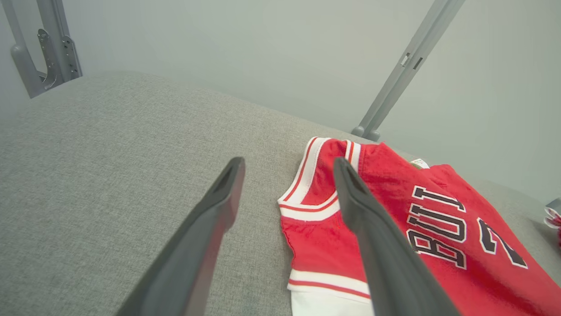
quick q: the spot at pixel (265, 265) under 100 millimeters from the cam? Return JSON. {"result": false}
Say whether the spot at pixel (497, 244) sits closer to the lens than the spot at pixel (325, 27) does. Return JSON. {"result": true}
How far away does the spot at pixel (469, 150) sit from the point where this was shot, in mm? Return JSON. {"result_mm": 680}
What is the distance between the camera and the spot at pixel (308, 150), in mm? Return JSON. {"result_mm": 272}
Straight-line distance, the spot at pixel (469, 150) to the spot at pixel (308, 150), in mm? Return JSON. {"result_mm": 698}
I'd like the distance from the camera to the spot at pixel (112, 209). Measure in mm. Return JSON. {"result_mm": 192}
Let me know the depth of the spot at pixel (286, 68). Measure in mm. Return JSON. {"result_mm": 589}
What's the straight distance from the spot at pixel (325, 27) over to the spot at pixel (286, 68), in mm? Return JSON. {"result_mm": 135}
